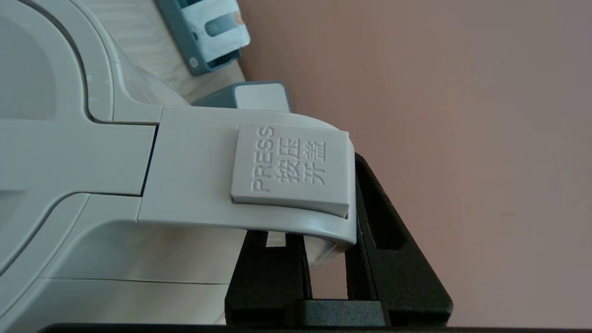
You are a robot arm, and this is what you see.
Give the depth of the spot at (491, 137) relative to the camera. Tell me briefly.
About 0.404 metres.

What's the straight distance from the spot at (361, 137) over to the spot at (223, 96)? Tell me briefly.
Around 0.237 metres, point to point.

Depth of the spot at (447, 262) from the viewer? Tell me briefly.
0.549 metres.

Give me the depth of the spot at (223, 96). Tell me briefly.
Its depth is about 0.352 metres.

